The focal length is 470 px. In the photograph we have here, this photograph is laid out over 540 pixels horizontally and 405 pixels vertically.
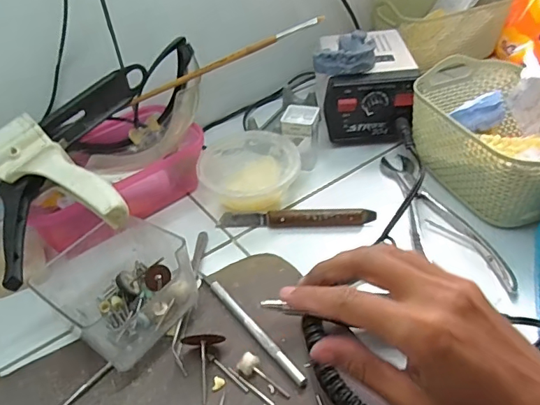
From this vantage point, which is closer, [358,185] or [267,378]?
[267,378]

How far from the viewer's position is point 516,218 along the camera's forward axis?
417 millimetres

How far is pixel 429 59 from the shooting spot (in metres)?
0.64

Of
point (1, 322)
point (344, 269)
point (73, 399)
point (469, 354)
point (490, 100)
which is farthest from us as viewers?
point (490, 100)

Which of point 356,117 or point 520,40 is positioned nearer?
point 356,117

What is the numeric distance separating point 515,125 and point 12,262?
498 millimetres

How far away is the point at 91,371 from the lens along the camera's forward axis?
1.156 ft

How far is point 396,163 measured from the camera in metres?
0.51

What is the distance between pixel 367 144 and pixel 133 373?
0.34m

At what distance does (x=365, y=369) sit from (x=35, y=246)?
0.33m

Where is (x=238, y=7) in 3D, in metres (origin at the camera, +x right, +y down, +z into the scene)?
(-0.056, -0.344, 0.827)

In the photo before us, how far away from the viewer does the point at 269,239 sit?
44.7cm

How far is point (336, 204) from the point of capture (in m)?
0.51

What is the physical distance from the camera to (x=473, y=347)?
0.23 m

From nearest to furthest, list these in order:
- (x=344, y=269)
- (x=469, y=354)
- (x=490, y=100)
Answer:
1. (x=469, y=354)
2. (x=344, y=269)
3. (x=490, y=100)

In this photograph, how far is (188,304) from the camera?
1.229 feet

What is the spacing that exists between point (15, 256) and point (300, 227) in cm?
24.6

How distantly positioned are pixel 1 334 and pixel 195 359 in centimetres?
19.7

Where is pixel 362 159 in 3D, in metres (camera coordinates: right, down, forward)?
(0.101, -0.047, 0.524)

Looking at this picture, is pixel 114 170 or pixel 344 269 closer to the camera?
pixel 344 269

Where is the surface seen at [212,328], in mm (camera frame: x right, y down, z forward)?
(-46, 100, 371)

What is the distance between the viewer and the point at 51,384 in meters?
0.34

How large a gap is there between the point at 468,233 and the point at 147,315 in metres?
0.29
